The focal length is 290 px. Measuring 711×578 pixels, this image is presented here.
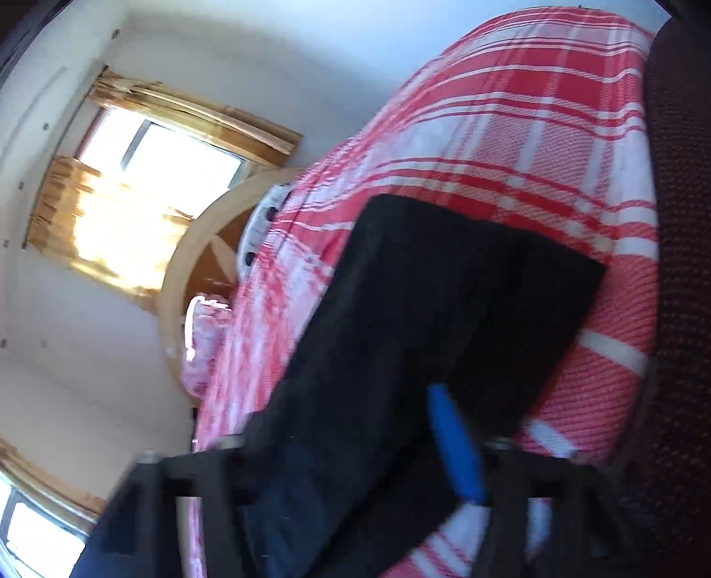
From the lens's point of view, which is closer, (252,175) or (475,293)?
(475,293)

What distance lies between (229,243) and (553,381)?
6.377ft

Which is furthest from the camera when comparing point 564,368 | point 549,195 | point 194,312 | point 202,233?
point 202,233

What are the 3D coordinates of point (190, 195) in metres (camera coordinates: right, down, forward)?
(-1.144, -0.667, 1.681)

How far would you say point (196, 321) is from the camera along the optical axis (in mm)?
1383

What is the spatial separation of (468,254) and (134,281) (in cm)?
219.1

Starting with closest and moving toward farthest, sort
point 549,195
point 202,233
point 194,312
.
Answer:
point 549,195 → point 194,312 → point 202,233

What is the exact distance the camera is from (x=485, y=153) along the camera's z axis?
0.145m

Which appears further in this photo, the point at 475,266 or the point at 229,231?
the point at 229,231

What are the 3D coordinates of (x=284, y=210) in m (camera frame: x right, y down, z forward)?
(-0.339, -0.380, 1.316)

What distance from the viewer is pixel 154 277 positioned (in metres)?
1.653

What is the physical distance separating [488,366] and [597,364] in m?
0.047

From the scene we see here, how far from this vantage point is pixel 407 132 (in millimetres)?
235

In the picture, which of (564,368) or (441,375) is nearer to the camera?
(564,368)

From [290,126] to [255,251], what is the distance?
3.185ft

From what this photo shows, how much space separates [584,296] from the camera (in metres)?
0.087

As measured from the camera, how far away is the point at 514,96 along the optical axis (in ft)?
0.450

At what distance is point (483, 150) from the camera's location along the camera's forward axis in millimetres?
146

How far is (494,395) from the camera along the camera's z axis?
10.3cm

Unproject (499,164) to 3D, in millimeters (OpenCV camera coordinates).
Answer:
(79, -71, 135)

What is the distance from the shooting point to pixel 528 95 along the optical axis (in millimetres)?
129

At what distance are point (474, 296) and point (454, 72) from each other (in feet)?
0.805

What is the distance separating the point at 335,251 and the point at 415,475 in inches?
7.47
